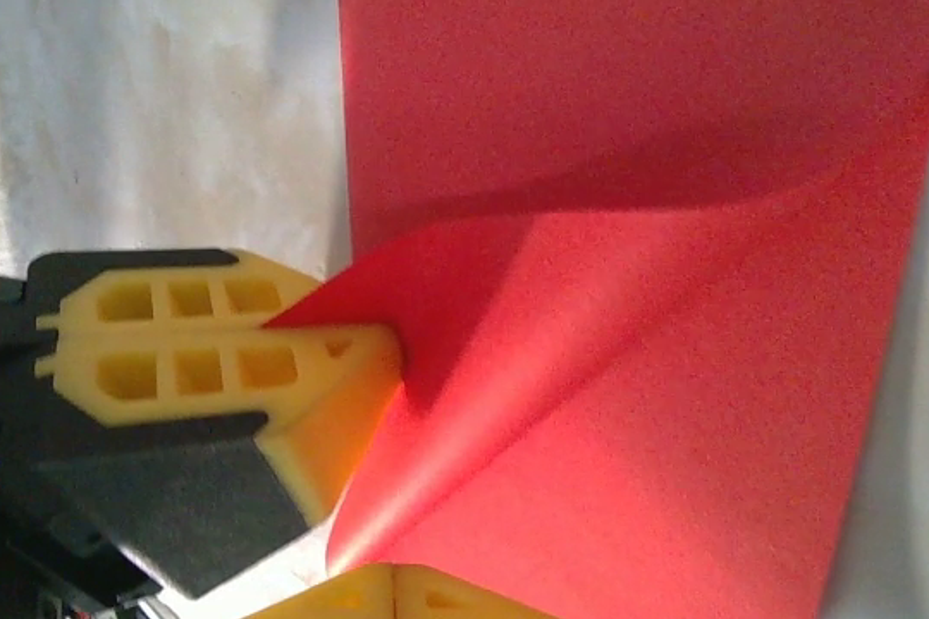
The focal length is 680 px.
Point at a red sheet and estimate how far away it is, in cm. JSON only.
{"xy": [675, 114], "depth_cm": 9.0}
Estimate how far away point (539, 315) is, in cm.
10.9
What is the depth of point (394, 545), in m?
0.163
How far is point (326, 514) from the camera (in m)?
0.130
